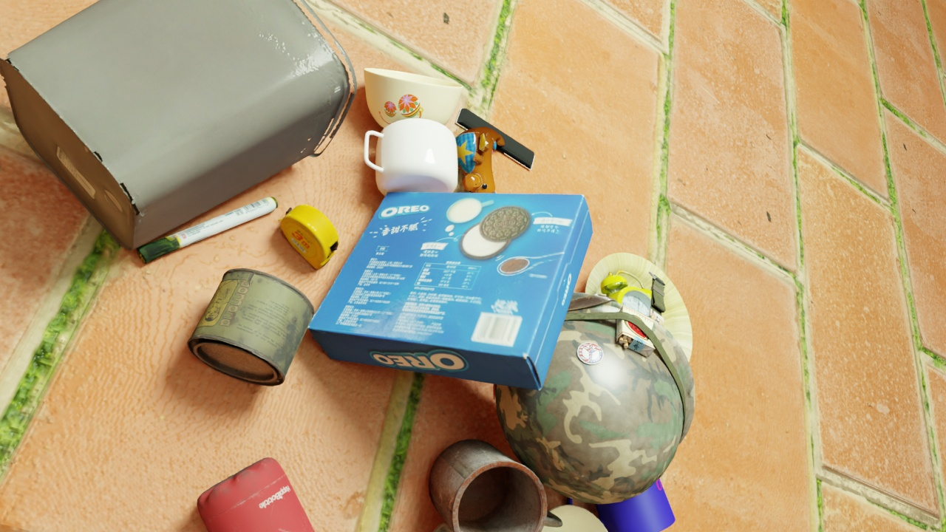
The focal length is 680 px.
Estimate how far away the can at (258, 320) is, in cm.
61.7
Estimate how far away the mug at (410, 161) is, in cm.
77.3
